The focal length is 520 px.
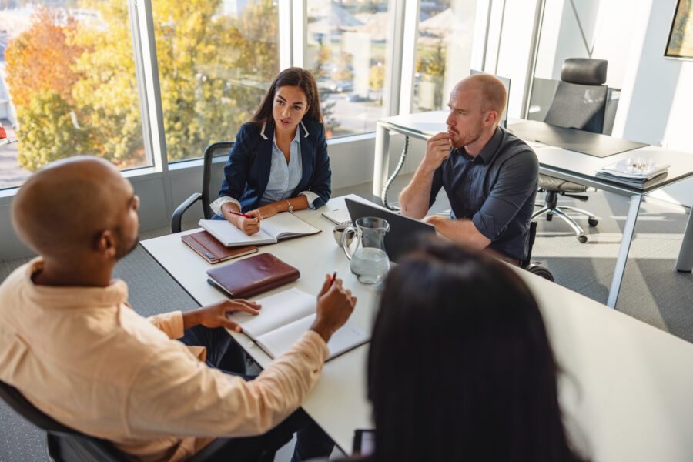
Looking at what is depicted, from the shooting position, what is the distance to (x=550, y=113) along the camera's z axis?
13.4 feet

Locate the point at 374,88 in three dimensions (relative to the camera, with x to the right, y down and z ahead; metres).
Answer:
(0.26, -1.33, 4.82)

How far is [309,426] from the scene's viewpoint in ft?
5.17

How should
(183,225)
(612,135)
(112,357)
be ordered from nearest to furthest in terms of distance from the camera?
(112,357), (183,225), (612,135)

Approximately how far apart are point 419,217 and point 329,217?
454mm

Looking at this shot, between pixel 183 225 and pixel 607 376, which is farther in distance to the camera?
pixel 183 225

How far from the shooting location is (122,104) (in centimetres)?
348

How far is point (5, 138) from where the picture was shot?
10.2 feet

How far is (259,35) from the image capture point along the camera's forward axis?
3.91m

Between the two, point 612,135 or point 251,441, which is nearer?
point 251,441

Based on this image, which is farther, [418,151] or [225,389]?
[418,151]

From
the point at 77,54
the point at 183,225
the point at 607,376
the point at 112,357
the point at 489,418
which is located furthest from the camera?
the point at 183,225

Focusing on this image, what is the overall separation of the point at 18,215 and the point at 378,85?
14.0 ft

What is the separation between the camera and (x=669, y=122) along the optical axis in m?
4.30

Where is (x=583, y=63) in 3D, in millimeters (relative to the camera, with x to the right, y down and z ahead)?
(1786, -1263, 3885)

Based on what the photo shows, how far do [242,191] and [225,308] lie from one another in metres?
1.11

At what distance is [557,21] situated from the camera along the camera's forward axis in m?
4.95

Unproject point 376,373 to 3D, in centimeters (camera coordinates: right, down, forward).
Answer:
(4, 17, 62)

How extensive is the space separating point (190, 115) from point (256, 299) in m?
2.61

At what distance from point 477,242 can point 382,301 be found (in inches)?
58.6

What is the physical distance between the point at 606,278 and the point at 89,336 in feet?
10.5

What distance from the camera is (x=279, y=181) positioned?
96.3 inches

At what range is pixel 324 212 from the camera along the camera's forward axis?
7.36 ft
